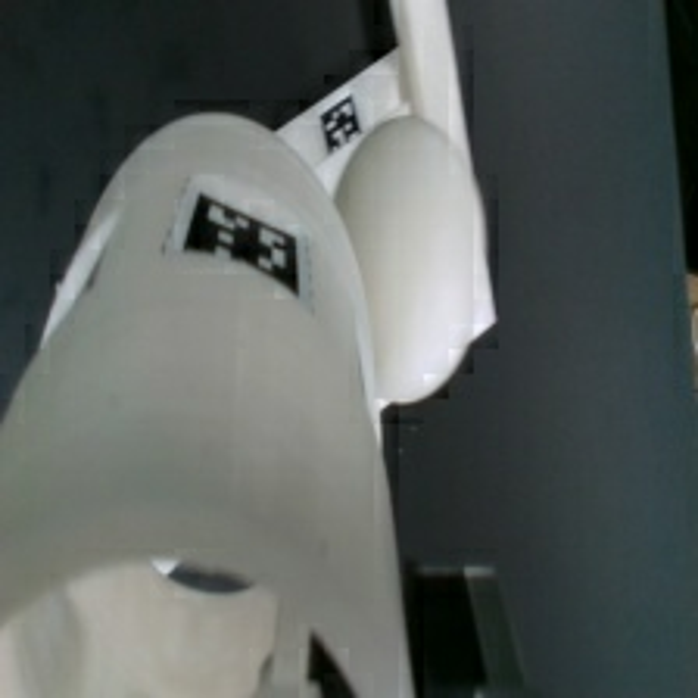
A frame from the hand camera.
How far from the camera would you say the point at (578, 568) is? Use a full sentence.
Looking through the camera, the point at (578, 568) is about 36.0 centimeters away.
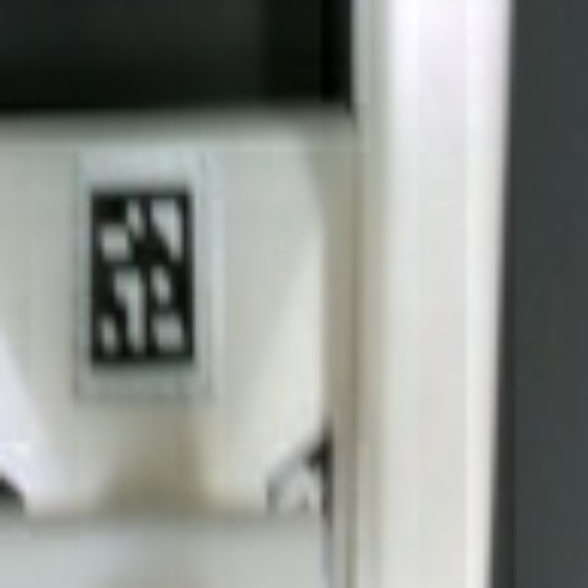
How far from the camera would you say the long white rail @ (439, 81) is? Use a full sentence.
Looking through the camera, the long white rail @ (439, 81) is about 16.2 centimeters away.
